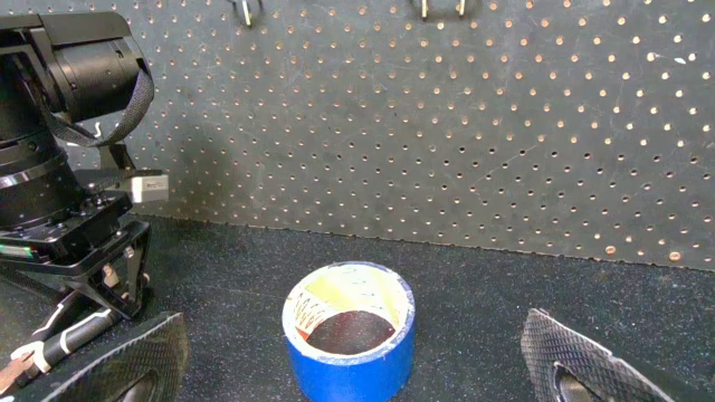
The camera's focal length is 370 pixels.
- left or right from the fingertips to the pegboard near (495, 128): right
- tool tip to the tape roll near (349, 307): 21.1 cm
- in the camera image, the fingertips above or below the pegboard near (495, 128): below
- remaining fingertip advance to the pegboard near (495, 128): 23.8 cm
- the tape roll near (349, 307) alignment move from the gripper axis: 0.9 cm to the left / 14.5 cm down
